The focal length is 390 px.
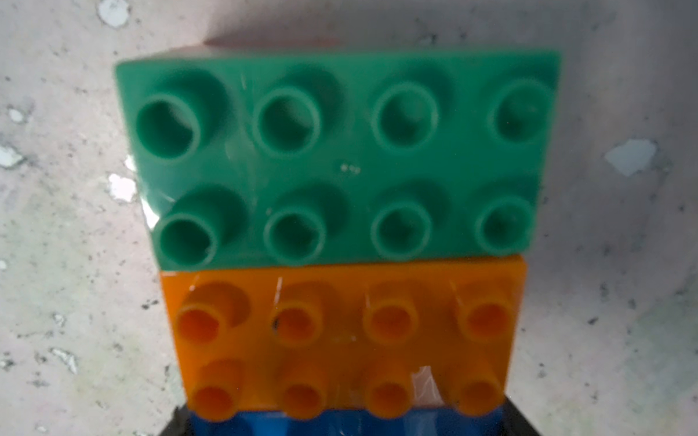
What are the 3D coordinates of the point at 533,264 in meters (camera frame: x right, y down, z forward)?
(0.050, 0.011, 0.110)

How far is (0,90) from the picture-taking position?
0.086 m

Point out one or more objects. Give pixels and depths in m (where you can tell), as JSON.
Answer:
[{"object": "orange brick", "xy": [342, 336], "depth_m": 0.074}, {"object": "green brick", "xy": [340, 161]}]

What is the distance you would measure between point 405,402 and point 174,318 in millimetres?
43

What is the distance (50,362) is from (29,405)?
0.020 metres

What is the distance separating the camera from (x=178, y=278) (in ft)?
0.221

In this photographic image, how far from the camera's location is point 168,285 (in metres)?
0.068

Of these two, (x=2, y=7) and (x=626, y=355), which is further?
(x=626, y=355)

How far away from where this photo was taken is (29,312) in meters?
0.112

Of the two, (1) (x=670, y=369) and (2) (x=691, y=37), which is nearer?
(2) (x=691, y=37)

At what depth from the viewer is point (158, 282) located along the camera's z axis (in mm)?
109

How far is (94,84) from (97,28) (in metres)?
0.012

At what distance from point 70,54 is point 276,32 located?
4.7cm

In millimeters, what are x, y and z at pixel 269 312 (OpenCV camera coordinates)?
(-14, 16, 71)

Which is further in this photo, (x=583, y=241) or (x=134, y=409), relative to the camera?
(x=134, y=409)

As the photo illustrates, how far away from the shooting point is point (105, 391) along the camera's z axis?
12.5 centimetres

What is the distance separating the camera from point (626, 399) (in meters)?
0.132

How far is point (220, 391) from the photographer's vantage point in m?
0.075
